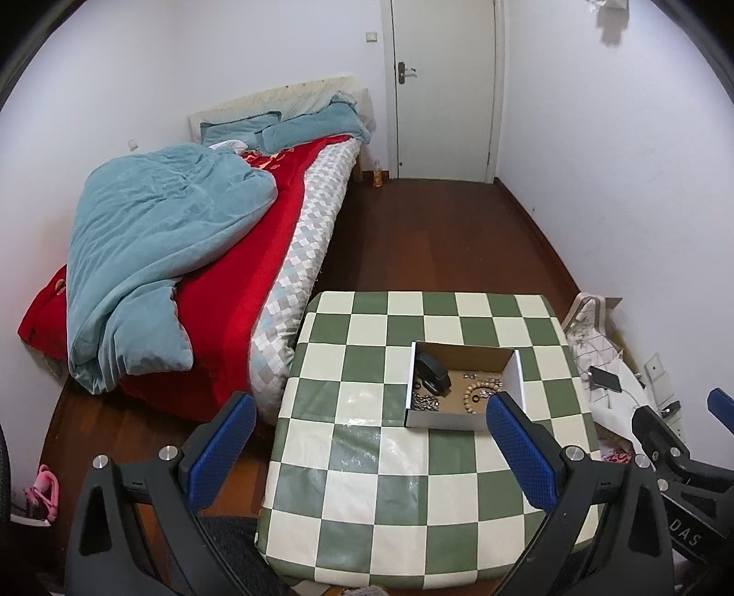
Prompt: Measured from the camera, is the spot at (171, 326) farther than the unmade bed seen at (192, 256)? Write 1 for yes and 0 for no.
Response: 0

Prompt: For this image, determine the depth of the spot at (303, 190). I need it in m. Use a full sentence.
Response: From the viewpoint of this photo, the spot at (303, 190) is 0.974 meters away.

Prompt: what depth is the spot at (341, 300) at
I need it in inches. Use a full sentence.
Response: Measured from the camera, the spot at (341, 300) is 24.3 inches away.

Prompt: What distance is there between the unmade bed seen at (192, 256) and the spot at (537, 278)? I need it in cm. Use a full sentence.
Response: The real-world distance between the unmade bed seen at (192, 256) and the spot at (537, 278) is approximately 152.4 centimeters.

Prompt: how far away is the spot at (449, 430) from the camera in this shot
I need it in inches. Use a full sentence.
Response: The spot at (449, 430) appears at a camera distance of 16.1 inches.

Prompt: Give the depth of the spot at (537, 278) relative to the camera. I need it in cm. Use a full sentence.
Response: The spot at (537, 278) lies at roughly 131.4 centimeters from the camera.

